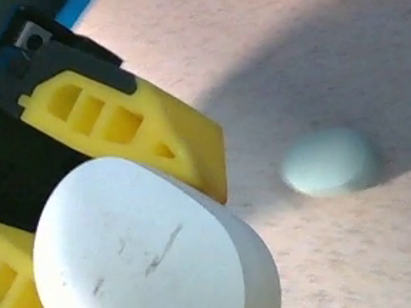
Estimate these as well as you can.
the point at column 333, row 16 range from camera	42 centimetres
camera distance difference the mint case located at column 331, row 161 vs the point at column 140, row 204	23 centimetres
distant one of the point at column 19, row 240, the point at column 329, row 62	the point at column 329, row 62
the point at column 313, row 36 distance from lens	43 centimetres
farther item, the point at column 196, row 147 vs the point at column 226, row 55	the point at column 226, row 55
